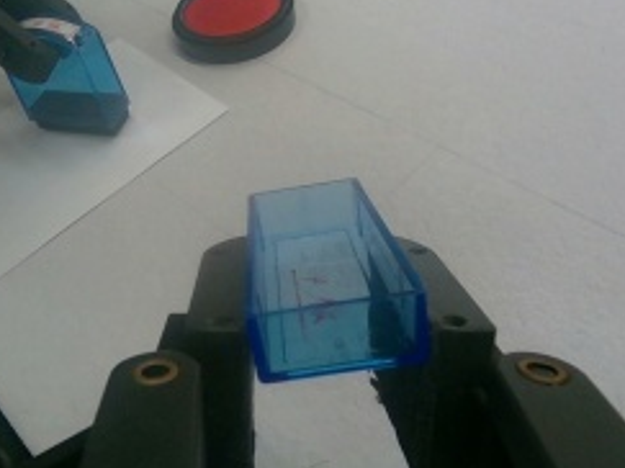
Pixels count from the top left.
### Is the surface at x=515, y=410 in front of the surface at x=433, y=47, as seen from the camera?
yes

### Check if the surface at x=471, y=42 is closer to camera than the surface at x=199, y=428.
no

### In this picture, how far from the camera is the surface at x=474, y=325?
about 7.7 cm

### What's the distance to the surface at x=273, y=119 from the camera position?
about 26.9 cm

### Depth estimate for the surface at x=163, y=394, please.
about 6.5 cm

